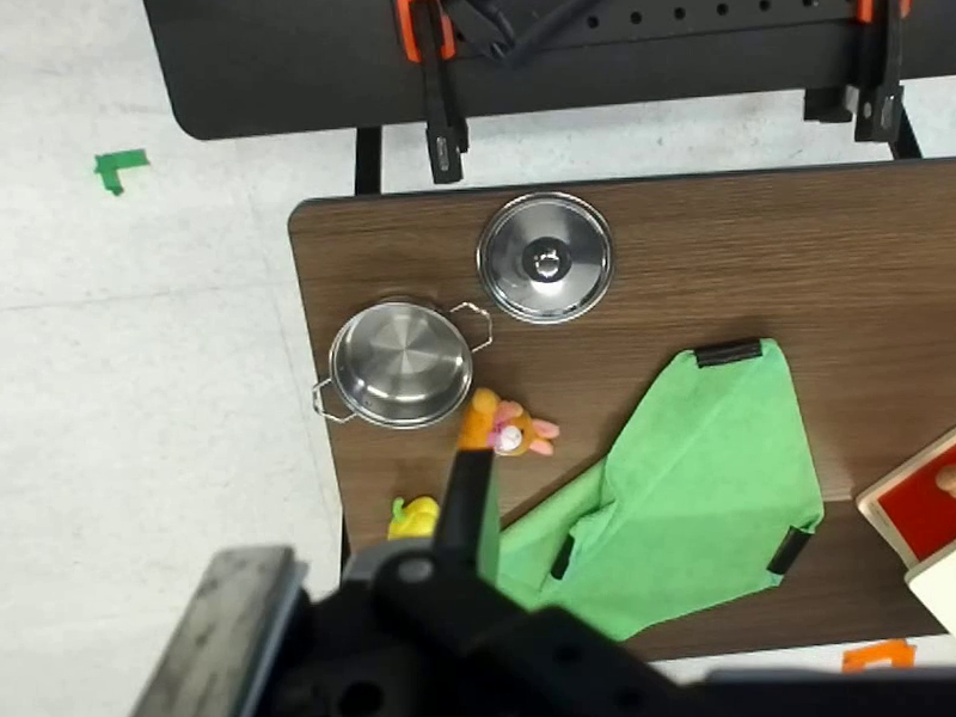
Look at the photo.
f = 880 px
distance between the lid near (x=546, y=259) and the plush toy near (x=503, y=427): 13.8 cm
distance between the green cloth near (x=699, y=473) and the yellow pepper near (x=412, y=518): 24.4 cm
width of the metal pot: 10.7 cm
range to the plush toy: 69.3 cm
